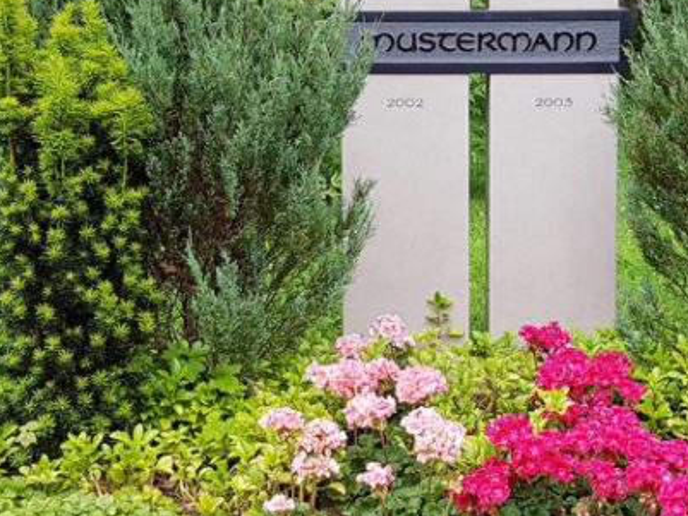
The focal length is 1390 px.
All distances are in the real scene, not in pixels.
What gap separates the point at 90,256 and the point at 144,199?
1.39 feet

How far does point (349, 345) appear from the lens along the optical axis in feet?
14.9

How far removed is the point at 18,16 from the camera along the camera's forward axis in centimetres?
466

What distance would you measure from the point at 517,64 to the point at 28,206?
81.5 inches

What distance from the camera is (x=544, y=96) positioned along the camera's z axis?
555 centimetres

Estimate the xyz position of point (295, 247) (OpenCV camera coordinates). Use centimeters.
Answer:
(-17, -4, 500)

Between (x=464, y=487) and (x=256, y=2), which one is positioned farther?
(x=256, y=2)

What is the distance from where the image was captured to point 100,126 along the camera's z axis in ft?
15.1

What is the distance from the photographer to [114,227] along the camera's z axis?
4.54 m

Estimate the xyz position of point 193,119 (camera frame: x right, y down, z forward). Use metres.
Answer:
(-0.51, -0.48, 4.84)

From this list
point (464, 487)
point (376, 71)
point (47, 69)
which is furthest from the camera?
point (376, 71)

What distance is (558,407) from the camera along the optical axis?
4.02 m

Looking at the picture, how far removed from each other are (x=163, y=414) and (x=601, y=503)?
5.27 feet

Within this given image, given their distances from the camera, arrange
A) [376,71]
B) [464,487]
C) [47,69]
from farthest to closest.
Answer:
[376,71]
[47,69]
[464,487]

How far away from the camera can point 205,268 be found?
501 centimetres

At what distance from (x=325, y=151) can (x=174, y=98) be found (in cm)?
56

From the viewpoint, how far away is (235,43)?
4816mm

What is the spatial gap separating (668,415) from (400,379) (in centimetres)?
91

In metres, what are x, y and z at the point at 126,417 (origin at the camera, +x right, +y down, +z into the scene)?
(-0.69, 0.51, 4.56)

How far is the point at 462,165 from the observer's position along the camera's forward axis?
5.63 m

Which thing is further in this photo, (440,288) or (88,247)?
(440,288)

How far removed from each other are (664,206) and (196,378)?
5.81ft

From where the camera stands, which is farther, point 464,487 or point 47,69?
point 47,69
